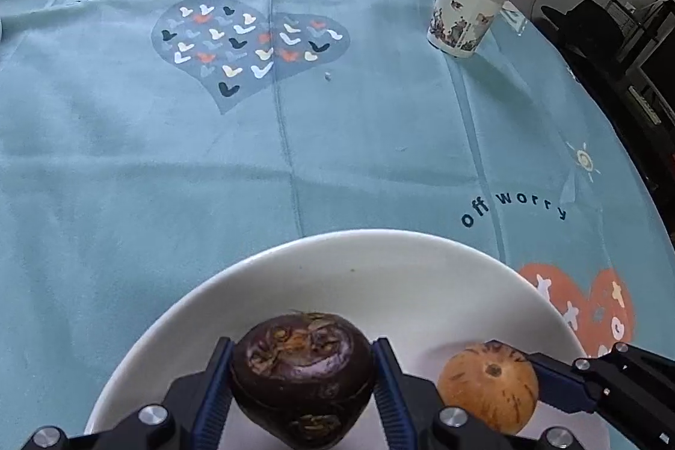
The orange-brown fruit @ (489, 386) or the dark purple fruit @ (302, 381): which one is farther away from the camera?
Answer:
My answer is the orange-brown fruit.
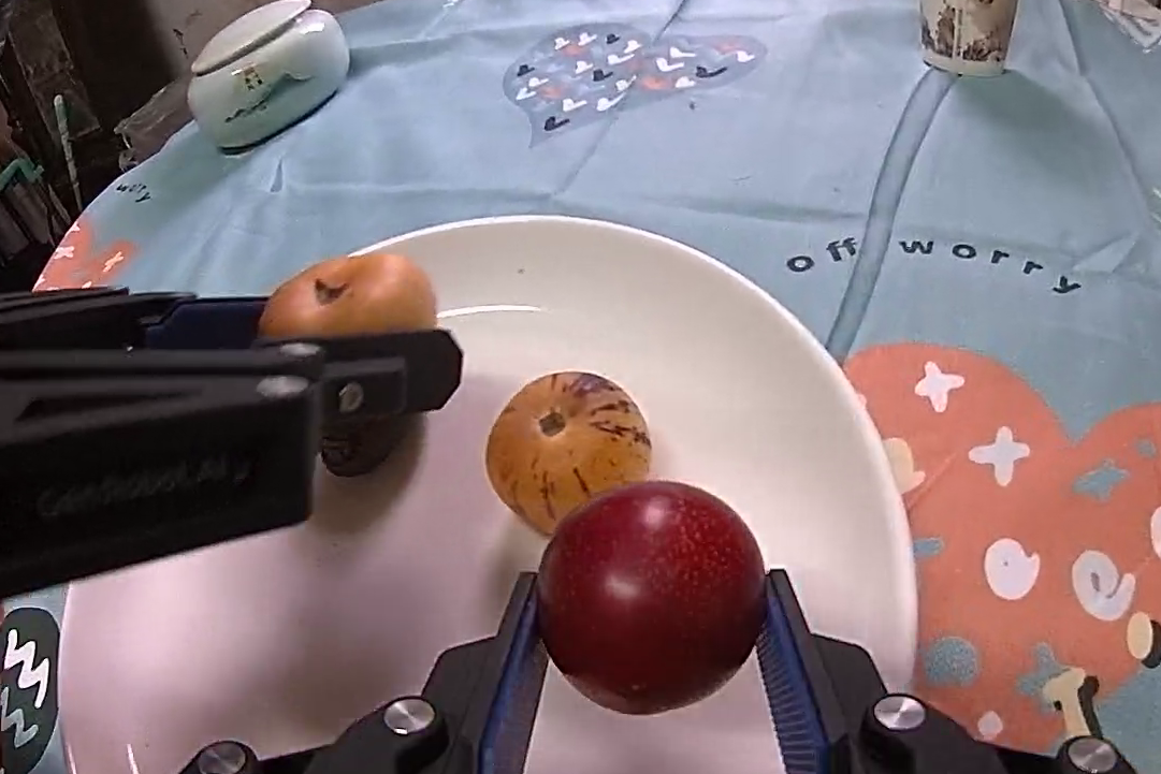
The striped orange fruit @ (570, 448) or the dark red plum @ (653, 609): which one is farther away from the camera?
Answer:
My answer is the striped orange fruit.
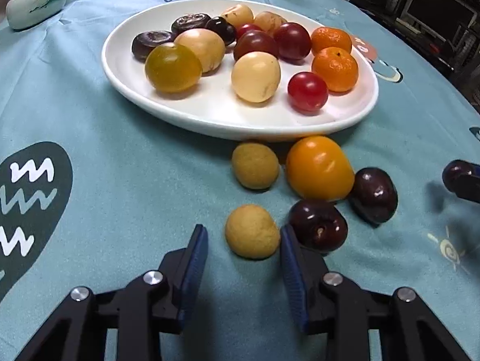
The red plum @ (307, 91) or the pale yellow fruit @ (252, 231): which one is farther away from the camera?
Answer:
My answer is the red plum.
